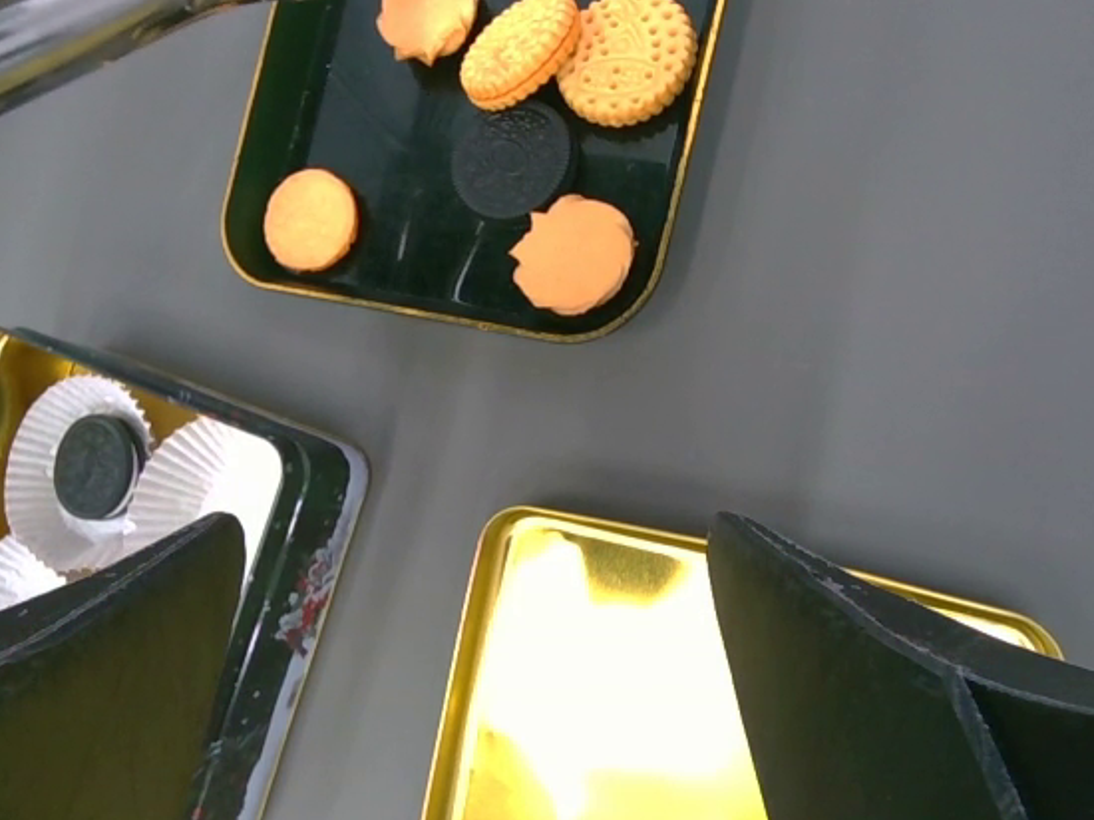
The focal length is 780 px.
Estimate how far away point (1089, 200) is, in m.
0.23
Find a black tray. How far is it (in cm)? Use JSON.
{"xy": [337, 104], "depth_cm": 32.6}
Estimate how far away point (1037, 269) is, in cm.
23.0
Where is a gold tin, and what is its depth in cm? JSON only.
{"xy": [593, 771], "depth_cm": 26.3}
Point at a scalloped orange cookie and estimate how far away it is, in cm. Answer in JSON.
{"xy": [633, 64], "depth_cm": 26.6}
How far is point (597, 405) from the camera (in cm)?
27.6
